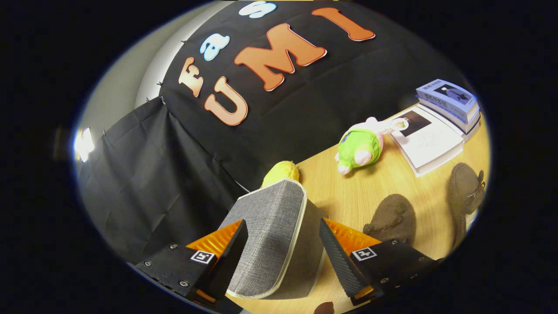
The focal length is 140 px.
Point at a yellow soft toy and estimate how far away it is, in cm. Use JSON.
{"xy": [281, 172], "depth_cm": 52.5}
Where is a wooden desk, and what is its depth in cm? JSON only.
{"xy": [348, 192], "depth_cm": 34.1}
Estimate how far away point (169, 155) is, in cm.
82.0
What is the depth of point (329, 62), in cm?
42.4
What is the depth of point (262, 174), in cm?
103.2
